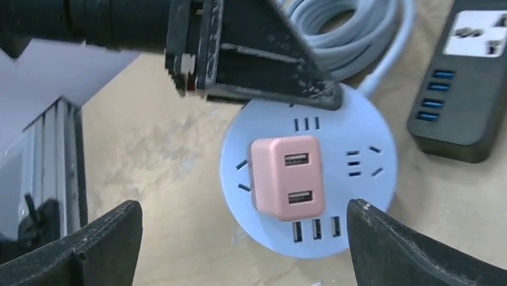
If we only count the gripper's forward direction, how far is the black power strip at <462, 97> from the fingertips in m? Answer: 0.109
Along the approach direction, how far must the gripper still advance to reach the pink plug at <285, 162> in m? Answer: 0.049
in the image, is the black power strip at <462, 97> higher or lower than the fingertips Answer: higher
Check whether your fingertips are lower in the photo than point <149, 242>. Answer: no
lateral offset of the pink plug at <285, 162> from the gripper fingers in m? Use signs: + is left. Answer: -0.021
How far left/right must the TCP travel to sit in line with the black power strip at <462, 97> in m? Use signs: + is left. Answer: -0.137
